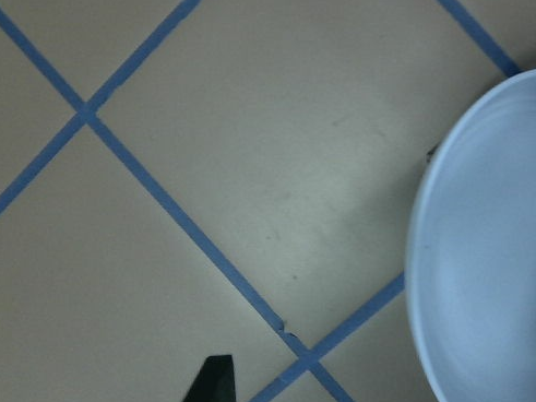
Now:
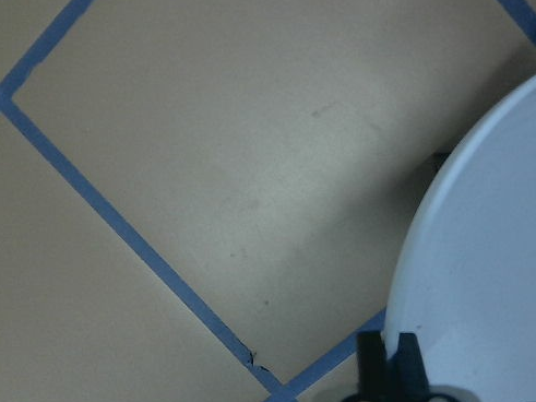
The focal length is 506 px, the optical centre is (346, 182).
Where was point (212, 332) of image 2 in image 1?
[249, 303]
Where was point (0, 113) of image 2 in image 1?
[86, 124]
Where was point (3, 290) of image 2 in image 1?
[78, 271]
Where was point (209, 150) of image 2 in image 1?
[251, 153]
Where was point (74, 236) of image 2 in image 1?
[140, 224]
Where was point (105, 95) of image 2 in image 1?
[170, 111]
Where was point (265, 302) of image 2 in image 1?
[294, 276]
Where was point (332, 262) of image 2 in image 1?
[348, 242]
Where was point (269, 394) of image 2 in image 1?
[296, 358]
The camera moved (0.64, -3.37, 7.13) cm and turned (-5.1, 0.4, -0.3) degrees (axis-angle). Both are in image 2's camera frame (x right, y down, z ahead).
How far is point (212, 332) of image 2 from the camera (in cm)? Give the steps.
In image 1: (249, 303)
Lens distortion: small
Corrected for the turn = (249, 303) rotated by (5.1, -0.4, 0.3) degrees = (247, 256)
Parallax in y = 256 − 332 = -76 px
Pixels from centre = 256 − 182 = 74 px
Depth = (focal length × move down − pixels from centre × move ahead) ÷ parallax = (506 × (-3.37) − 74 × 7.13) ÷ (-76) = (-1705.22 − 527.62) ÷ (-76) = -2232.84 ÷ (-76) = 29.4 cm
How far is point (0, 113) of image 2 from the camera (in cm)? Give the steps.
In image 1: (86, 124)
Lens distortion: small
Corrected for the turn = (86, 124) rotated by (5.1, -0.4, 0.3) degrees = (78, 76)
Parallax in x = 78 − 0 = 78 px
Pixels from centre = 78 − 346 = -268 px
Depth = (focal length × move right − pixels from centre × move ahead) ÷ parallax = (506 × 0.64 − (-268) × 7.13) ÷ 78 = (323.84 − (-1910.84)) ÷ 78 = 2234.68 ÷ 78 = 28.6 cm
